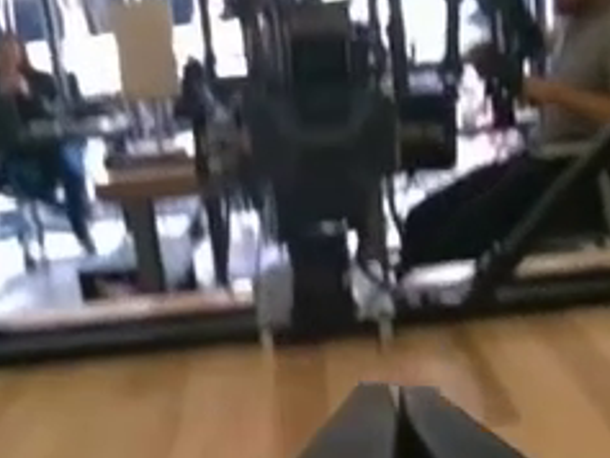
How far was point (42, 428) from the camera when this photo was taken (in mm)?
632

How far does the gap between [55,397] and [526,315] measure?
0.421 m

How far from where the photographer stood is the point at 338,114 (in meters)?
0.590

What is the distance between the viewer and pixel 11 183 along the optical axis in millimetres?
3733

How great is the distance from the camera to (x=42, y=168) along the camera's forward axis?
3704 millimetres

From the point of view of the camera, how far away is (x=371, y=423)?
9.0 centimetres

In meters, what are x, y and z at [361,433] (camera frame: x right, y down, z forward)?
(0.006, 0.022, 0.088)

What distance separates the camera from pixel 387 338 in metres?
0.736

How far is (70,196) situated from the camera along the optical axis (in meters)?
3.716

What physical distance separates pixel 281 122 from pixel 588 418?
0.291 meters

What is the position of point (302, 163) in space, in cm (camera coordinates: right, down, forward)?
(-0.1, -4.5, 59.1)

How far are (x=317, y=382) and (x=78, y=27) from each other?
3547 mm

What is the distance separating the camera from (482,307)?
0.766 metres

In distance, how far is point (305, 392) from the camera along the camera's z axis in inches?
25.28

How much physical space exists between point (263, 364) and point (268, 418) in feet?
0.364

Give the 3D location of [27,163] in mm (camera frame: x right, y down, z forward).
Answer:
(-1217, -283, 3704)
